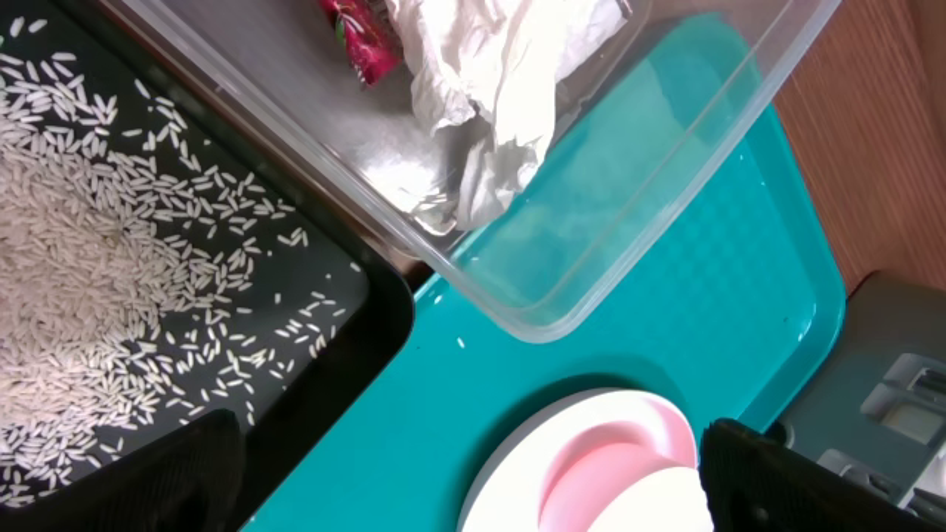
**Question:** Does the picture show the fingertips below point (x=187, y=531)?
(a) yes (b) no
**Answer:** (b)

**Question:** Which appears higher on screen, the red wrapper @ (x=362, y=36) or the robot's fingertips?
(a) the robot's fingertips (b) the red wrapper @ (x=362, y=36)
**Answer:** (b)

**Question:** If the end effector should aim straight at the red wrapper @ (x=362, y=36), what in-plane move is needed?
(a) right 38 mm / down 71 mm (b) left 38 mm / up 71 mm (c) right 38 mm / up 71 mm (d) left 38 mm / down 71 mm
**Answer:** (b)

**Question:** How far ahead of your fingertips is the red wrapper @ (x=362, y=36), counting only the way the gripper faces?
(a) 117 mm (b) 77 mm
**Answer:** (a)

